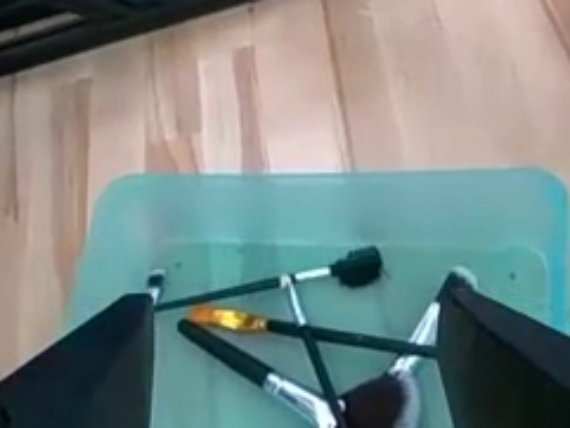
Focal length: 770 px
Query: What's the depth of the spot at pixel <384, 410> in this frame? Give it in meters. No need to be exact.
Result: 0.39 meters.
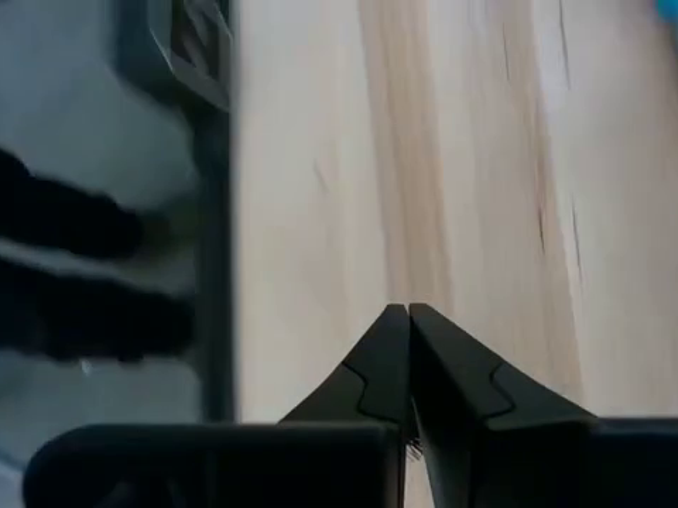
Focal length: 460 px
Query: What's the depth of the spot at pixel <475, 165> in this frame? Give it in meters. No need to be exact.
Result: 0.19 meters.
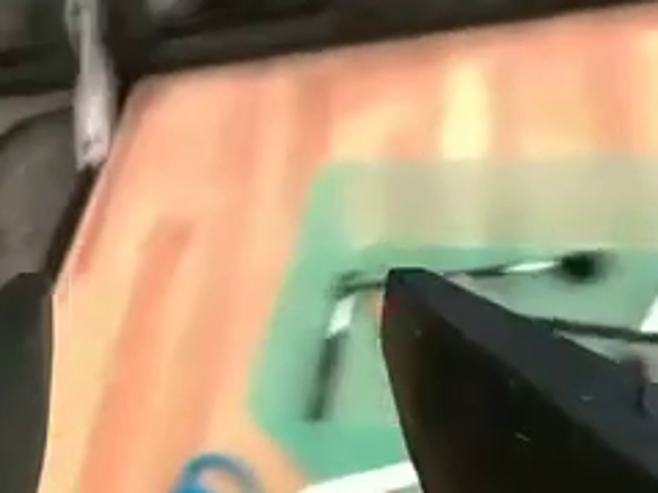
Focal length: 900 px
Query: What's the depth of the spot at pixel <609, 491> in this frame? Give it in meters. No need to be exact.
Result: 0.08 meters.
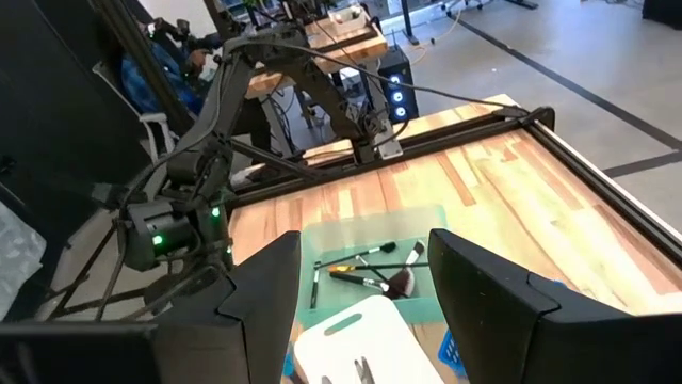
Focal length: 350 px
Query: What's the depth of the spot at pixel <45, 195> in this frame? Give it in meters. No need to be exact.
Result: 2.64 meters.
